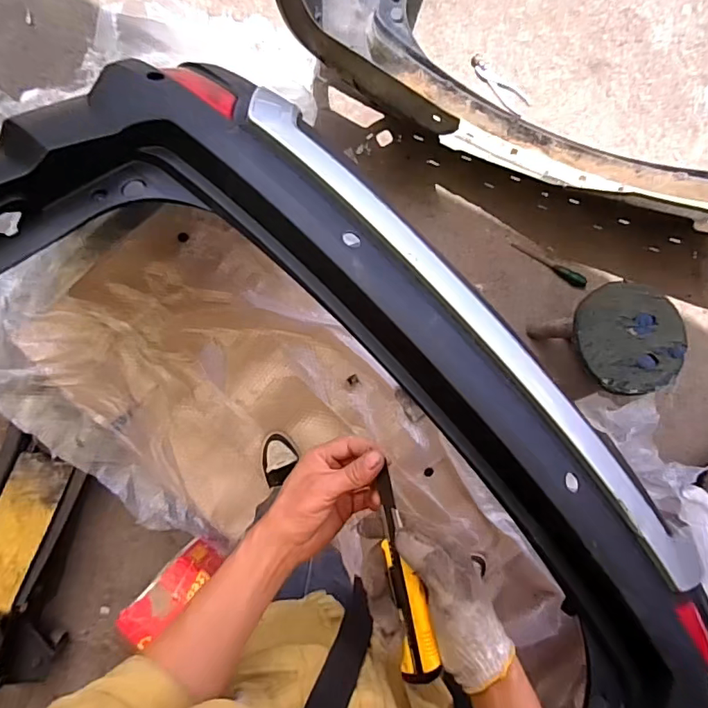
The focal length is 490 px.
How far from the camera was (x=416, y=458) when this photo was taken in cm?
136.9

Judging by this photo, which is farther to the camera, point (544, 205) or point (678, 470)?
point (544, 205)

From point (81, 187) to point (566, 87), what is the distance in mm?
1407

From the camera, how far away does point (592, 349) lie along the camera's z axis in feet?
3.716

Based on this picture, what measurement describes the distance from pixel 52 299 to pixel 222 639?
4.052 ft

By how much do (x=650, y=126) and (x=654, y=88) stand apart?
129 mm

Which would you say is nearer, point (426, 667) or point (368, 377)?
point (426, 667)

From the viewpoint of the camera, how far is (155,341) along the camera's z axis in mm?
1354

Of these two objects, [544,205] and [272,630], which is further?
[544,205]

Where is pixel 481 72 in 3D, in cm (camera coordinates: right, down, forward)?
(39.5, -86.5, 147.7)

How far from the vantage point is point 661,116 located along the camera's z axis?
1496 mm

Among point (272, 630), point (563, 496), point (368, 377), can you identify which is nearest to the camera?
point (272, 630)

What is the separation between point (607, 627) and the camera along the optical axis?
0.742m

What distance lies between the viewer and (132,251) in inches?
53.94

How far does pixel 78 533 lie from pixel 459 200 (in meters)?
1.414

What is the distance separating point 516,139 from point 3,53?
1.497 metres

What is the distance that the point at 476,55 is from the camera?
4.877 feet

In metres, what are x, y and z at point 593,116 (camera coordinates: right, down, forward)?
(0.753, -0.742, 1.490)

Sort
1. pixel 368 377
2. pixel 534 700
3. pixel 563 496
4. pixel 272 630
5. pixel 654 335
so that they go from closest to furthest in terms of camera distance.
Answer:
pixel 534 700, pixel 272 630, pixel 563 496, pixel 654 335, pixel 368 377

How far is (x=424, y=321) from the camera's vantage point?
0.718 metres

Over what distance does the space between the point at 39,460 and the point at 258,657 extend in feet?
3.627

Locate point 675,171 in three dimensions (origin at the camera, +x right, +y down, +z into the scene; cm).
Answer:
(94.3, -53.5, 138.8)

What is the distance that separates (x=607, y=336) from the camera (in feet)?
3.757
